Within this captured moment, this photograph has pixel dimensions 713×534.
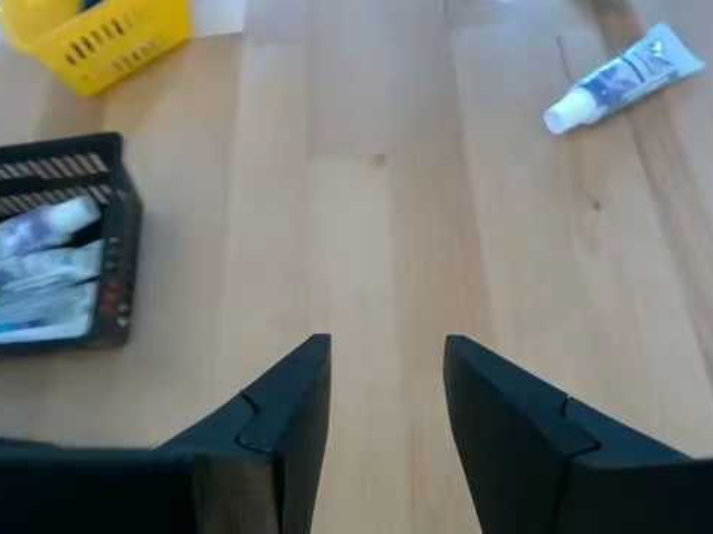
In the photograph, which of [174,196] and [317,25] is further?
[317,25]

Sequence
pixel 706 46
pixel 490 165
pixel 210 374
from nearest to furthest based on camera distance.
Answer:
pixel 210 374 → pixel 490 165 → pixel 706 46

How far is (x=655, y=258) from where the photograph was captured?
0.811 ft

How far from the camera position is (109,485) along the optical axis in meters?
0.035

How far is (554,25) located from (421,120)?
0.114 metres

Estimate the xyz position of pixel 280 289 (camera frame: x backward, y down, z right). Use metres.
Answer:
(-0.258, 0.012, -0.041)

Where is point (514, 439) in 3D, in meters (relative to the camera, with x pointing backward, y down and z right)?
(-0.071, 0.026, 0.023)

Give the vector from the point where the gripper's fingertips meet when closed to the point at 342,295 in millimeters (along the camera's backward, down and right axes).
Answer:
(-144, -5, -14)

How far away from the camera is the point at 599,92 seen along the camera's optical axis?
0.880 feet

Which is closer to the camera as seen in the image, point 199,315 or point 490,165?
point 199,315

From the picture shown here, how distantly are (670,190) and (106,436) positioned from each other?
321mm

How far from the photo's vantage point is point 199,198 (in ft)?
0.938

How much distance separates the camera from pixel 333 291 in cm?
25.5

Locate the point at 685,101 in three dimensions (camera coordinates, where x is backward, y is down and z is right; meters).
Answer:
(-0.284, -0.096, 0.191)

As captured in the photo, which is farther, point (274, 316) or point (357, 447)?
point (274, 316)

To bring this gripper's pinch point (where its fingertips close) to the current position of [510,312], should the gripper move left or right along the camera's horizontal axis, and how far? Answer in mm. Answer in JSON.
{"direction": "right", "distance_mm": 70}

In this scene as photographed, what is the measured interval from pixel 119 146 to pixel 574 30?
28.4cm

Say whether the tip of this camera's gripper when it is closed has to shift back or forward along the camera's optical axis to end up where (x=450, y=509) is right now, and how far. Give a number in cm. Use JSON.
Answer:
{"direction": "forward", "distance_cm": 10.1}

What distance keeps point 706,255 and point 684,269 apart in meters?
0.014

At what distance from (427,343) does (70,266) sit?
194 mm

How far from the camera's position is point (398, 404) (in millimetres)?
230

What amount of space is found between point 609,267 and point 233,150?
8.79 inches

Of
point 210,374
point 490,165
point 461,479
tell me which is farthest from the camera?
point 490,165

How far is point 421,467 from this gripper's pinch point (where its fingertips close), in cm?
13.1

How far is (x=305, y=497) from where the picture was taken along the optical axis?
0.077 metres

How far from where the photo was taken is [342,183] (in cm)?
28.1

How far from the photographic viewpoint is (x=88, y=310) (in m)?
0.249
